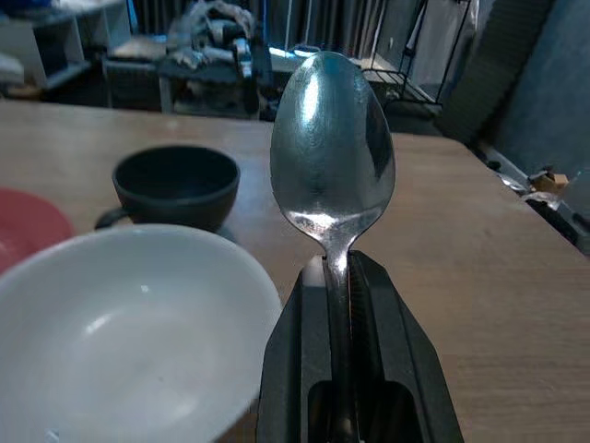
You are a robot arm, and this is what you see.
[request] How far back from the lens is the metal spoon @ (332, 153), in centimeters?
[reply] 12.2
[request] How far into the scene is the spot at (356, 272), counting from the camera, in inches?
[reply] 3.7
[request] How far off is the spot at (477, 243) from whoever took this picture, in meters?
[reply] 0.371
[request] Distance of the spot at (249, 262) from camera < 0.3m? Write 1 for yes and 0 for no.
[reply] 1
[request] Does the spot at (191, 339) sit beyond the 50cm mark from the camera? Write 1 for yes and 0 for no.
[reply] 0
